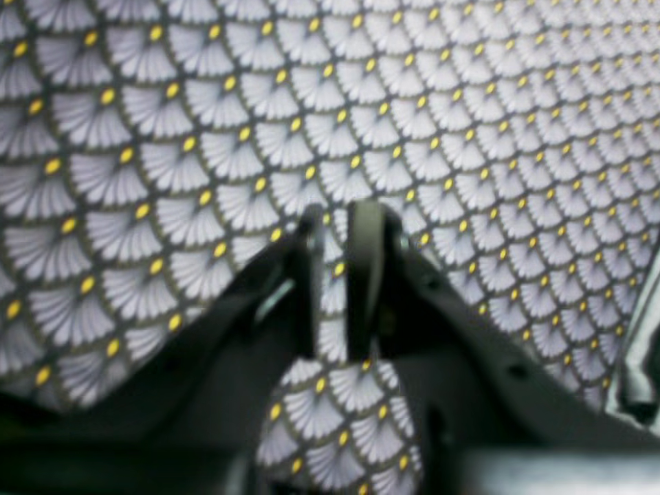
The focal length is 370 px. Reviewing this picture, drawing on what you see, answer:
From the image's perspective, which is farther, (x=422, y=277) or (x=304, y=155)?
(x=304, y=155)

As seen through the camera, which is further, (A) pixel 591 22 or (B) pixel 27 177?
(A) pixel 591 22

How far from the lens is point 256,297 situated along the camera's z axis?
81mm

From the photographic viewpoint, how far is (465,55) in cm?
24.9

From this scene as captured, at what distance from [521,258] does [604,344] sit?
95 millimetres

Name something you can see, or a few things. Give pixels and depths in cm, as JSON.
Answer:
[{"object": "tablecloth", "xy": [169, 137], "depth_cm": 18.5}]

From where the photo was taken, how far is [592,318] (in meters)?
0.26

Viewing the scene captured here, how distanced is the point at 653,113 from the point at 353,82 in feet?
0.92

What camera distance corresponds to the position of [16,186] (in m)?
0.16

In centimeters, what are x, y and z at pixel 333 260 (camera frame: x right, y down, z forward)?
(0.2, 0.7, 20.7)

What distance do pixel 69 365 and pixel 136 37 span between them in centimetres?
15.4

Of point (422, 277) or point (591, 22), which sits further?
point (591, 22)

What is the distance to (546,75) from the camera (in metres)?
0.27

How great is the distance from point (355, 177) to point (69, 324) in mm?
156

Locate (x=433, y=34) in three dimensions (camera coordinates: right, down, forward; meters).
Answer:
(0.067, -0.139, 0.241)

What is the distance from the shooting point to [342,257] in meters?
0.21

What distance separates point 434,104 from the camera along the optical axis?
0.24m

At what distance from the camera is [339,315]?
0.671ft
